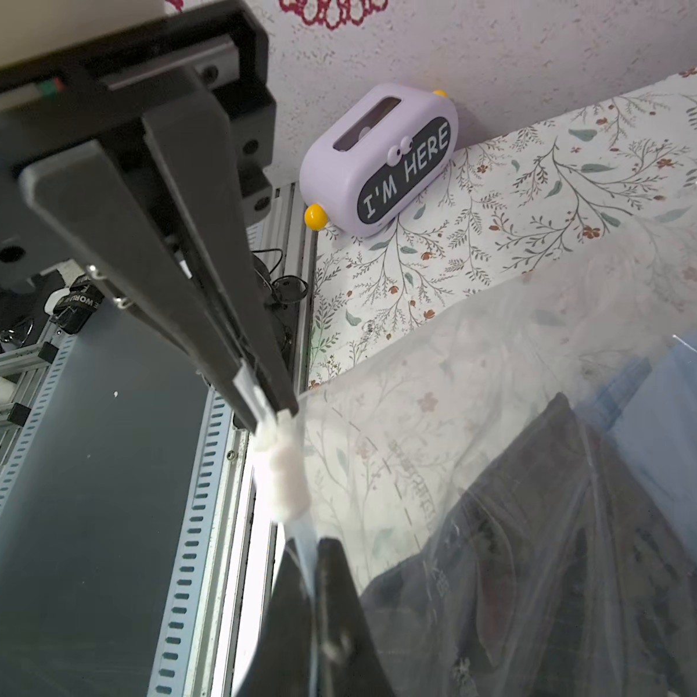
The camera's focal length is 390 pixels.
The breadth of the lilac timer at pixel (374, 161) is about 13.5 centimetres.
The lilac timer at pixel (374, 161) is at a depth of 45.9 centimetres.
